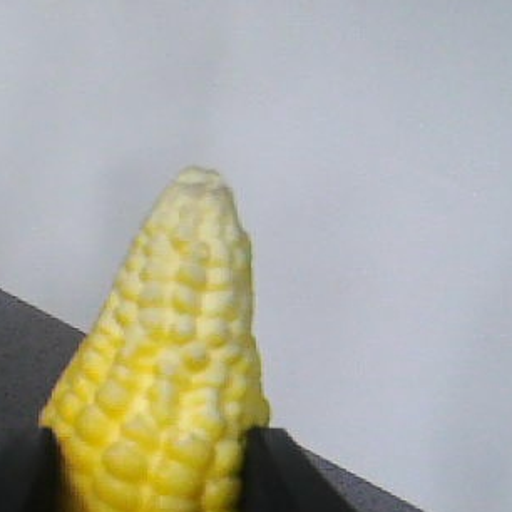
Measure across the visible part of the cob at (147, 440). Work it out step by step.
True span ≈ 2.4 cm
Endpoints: (58, 436), (243, 446)
Apparent span = √((243 - 58)² + (446 - 436)²) = 185 px
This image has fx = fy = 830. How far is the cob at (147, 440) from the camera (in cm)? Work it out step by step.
Distance from the camera = focal length × true span / apparent span = 830 × 2.4 / 185 = 10.8 cm
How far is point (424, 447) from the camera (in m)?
0.567
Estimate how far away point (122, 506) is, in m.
0.093
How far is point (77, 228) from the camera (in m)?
0.680
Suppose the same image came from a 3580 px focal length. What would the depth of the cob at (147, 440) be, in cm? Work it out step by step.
Distance from the camera = focal length × true span / apparent span = 3580 × 2.4 / 185 = 46.4 cm
